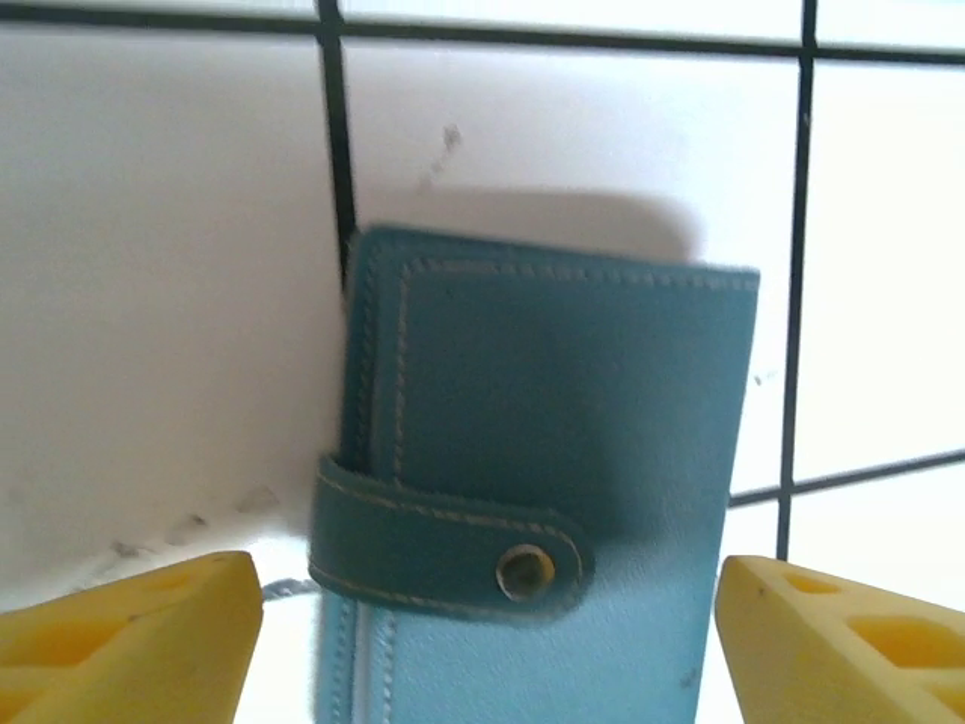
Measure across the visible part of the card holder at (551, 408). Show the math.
Real span ≈ 7.6 cm
Edges: (320, 469), (723, 520)
Span in the image = sqrt((723 - 320)^2 + (520 - 469)^2) = 406 px
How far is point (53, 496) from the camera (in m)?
0.100
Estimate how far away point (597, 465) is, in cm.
10.5
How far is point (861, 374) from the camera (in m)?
0.146
